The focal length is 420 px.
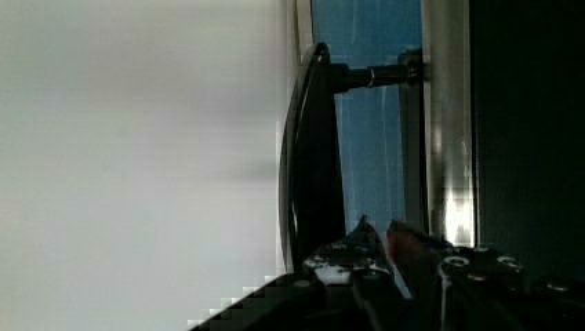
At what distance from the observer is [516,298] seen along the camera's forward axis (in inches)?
3.58

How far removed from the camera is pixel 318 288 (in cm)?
10.8

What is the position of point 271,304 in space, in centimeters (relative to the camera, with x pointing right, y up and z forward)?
(-0.7, -3.2, 9.9)

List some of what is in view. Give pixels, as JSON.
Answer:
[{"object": "door handle", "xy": [311, 151]}]

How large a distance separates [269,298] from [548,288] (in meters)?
0.068

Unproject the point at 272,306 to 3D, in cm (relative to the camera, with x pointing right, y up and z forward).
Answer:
(-0.7, -3.2, 9.7)

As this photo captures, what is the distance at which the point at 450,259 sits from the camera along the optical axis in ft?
0.419

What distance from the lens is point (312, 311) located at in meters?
0.104

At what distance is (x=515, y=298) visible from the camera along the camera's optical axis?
0.091 metres

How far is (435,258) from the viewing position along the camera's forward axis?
0.421 feet

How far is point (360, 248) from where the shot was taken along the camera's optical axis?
137 millimetres

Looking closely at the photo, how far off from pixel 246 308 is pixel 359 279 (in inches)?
1.23

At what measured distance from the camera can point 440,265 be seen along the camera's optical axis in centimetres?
12.4
